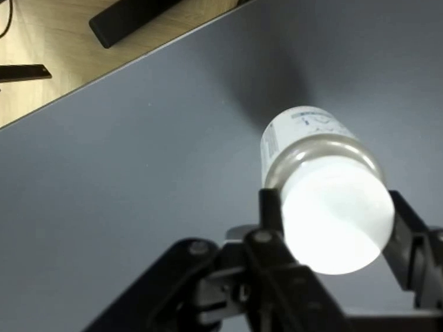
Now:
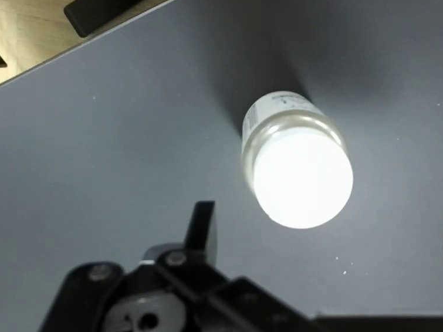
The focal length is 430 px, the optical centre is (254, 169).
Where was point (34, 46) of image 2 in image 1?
[61, 57]
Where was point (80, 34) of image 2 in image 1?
[105, 45]
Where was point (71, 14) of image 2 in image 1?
[96, 27]
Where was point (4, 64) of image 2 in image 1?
[49, 75]
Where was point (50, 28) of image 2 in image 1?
[76, 40]
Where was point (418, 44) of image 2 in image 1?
[420, 53]
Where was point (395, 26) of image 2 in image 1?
[400, 38]
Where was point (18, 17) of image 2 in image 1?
[46, 30]
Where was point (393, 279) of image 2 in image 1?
hidden
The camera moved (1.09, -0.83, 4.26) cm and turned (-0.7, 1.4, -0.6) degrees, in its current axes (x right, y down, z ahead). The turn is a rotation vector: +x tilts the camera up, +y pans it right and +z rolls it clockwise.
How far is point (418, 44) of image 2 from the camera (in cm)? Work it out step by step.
Match in image 1: (420, 53)
Lens distortion: small
Corrected for the turn = (420, 53) rotated by (0.7, -1.4, 0.6) degrees = (410, 50)
Parallax in x = 410 - 418 = -8 px, too small to triangulate
Depth by eye ≈ 26.2 cm
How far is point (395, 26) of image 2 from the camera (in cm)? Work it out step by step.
Match in image 1: (400, 38)
Lens distortion: small
Corrected for the turn = (400, 38) rotated by (0.7, -1.4, 0.6) degrees = (390, 35)
Parallax in y = 35 - 26 = 9 px, too small to triangulate
Depth by eye ≈ 25.9 cm
